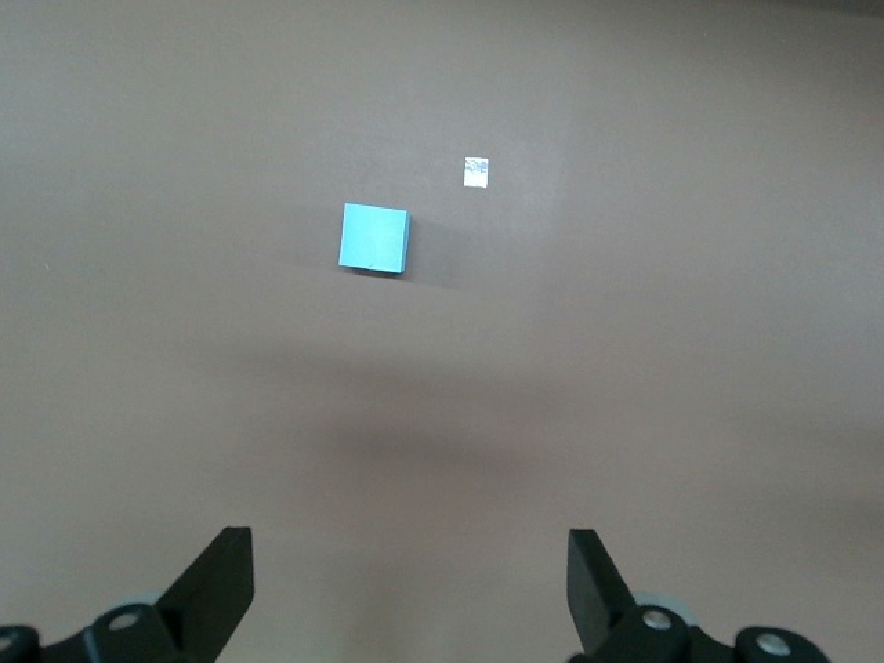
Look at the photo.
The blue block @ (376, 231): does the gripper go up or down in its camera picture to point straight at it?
up

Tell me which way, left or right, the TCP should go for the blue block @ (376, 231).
left

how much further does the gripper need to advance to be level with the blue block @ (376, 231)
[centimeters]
38.5

